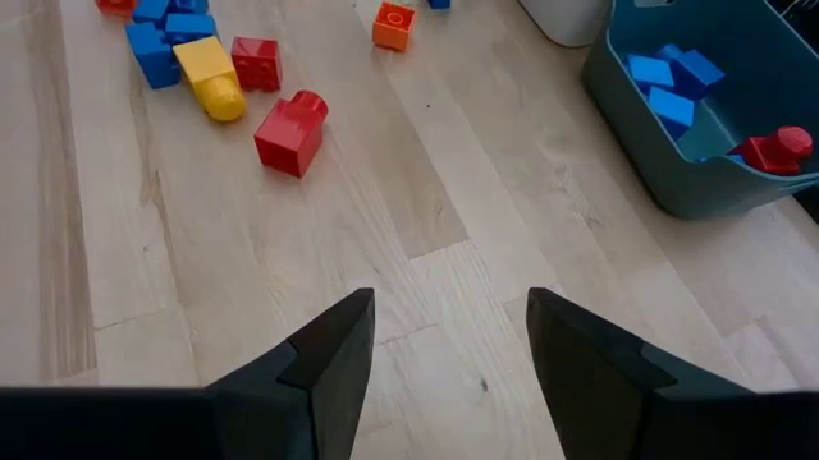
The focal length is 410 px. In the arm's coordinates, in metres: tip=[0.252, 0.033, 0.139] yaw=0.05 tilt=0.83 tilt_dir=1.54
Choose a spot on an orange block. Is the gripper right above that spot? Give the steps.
Orange block: at (393, 23)
Going straight down, the gripper lands at: (408, 380)
Offset right in the picture: about -0.016 m
Offset up in the picture: about 0.288 m
Picture right, in the arm's axes = (cos(yaw), sin(yaw)) = (cos(0.05), sin(0.05)) = (0.999, 0.050)
Picture up, in the arm's axes = (-sin(yaw), cos(yaw)) = (-0.050, 0.999)
Move = offset right * picture right + offset up * picture up = -0.016 * (0.999, 0.050) + 0.288 * (-0.050, 0.999) = (-0.030, 0.287) m
New position = tip + move = (0.252, 0.033) + (-0.030, 0.287) = (0.222, 0.320) m
Length of the move = sqrt((-0.030)^2 + 0.287^2) = 0.289 m
Lined up (within 0.02 m)? 0.289 >= 0.02, so no
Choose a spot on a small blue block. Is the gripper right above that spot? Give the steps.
Small blue block: at (188, 27)
Going straight down, the gripper lands at: (408, 380)
Offset right in the picture: about -0.169 m
Offset up in the picture: about 0.243 m
Picture right, in the arm's axes = (cos(yaw), sin(yaw)) = (cos(0.05), sin(0.05)) = (0.999, 0.050)
Picture up, in the arm's axes = (-sin(yaw), cos(yaw)) = (-0.050, 0.999)
Move = offset right * picture right + offset up * picture up = -0.169 * (0.999, 0.050) + 0.243 * (-0.050, 0.999) = (-0.181, 0.234) m
New position = tip + move = (0.252, 0.033) + (-0.181, 0.234) = (0.071, 0.267) m
Length of the move = sqrt((-0.181)^2 + 0.234^2) = 0.296 m
Lined up (within 0.02 m)? 0.296 >= 0.02, so no
